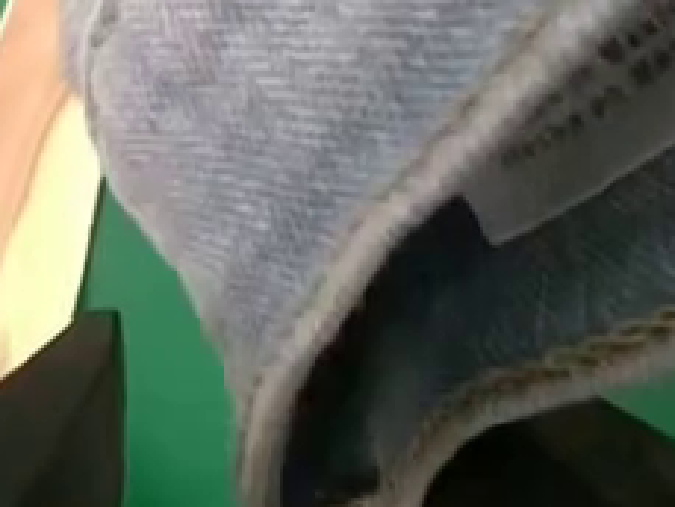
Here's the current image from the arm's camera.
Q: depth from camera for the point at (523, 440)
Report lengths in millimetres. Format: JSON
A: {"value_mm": 82}
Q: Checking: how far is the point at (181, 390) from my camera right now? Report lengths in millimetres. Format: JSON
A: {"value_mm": 269}
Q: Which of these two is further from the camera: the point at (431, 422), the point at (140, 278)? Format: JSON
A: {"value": "point at (140, 278)"}
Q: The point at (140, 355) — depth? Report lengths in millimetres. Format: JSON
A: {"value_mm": 271}
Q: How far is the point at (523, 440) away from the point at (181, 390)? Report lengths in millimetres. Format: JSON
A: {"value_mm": 198}
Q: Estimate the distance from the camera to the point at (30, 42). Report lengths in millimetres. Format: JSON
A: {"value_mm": 258}
